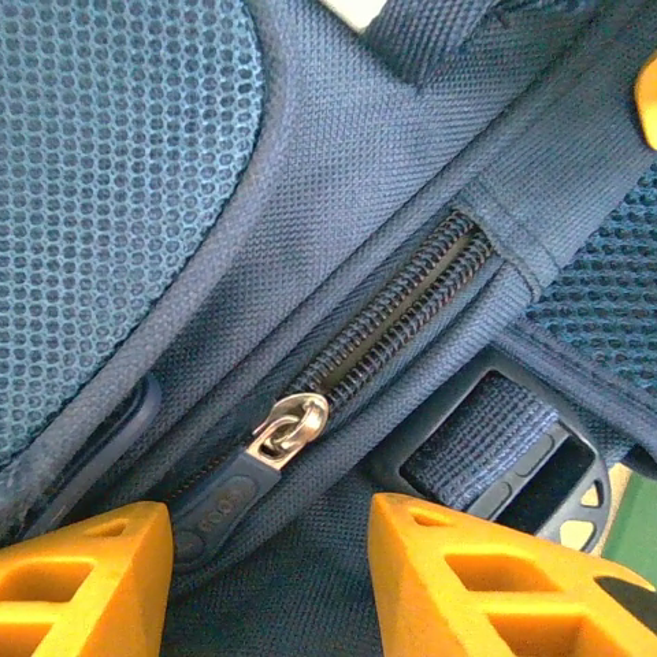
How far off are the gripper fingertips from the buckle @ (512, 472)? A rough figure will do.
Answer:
Around 43 millimeters, I'd say.
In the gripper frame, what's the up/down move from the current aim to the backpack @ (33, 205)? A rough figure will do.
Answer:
56 millimeters up relative to the gripper axis.
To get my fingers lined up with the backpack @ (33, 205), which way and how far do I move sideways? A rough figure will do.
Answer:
About 31 millimeters to the left, I think.
